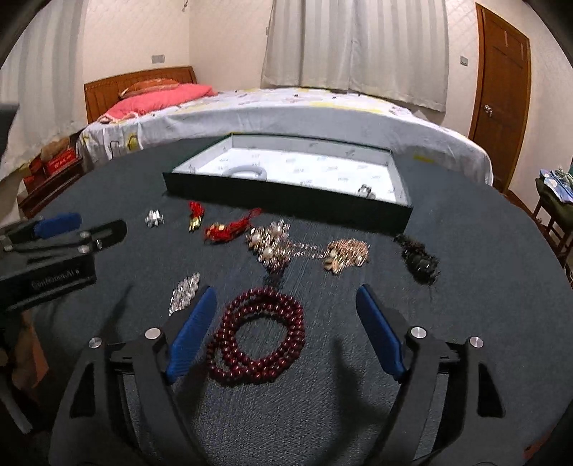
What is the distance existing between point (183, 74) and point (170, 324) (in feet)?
8.13

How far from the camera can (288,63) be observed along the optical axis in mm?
1537

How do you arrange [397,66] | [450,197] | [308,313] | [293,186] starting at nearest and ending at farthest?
[308,313]
[293,186]
[450,197]
[397,66]

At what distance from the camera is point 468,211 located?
26.8 cm

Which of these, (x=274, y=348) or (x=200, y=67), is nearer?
(x=274, y=348)

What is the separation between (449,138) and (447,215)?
40.8cm

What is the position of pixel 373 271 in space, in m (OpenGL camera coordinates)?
(0.076, -0.035, -0.180)

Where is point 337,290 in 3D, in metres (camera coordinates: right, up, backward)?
(0.040, -0.047, -0.165)

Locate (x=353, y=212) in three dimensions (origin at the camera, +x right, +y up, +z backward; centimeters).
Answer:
(7.0, 1.9, -22.3)

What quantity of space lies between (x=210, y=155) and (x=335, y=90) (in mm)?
1687

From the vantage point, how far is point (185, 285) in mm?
156

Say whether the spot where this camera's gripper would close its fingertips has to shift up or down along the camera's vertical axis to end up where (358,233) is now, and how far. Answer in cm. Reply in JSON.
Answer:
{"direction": "up", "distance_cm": 3.3}

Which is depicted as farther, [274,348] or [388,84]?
[388,84]

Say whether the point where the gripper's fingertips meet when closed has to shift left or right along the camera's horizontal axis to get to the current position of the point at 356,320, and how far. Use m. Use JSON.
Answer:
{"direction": "right", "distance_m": 0.049}

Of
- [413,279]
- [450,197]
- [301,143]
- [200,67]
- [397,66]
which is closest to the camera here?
[413,279]

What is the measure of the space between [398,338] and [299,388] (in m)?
0.07

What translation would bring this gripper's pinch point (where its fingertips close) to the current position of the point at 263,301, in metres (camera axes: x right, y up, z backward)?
(-0.017, -0.014, -0.021)

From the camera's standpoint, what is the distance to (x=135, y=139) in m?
0.74

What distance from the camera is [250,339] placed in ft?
0.44

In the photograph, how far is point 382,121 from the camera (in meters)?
0.52

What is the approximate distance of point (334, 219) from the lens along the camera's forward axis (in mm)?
237

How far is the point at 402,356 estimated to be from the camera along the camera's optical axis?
60mm

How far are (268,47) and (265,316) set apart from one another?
7.122ft

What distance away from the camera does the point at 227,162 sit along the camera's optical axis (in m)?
0.38

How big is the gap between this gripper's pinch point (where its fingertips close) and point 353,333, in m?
0.06

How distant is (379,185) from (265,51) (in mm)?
2041

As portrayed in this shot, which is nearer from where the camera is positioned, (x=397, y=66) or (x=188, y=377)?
(x=188, y=377)
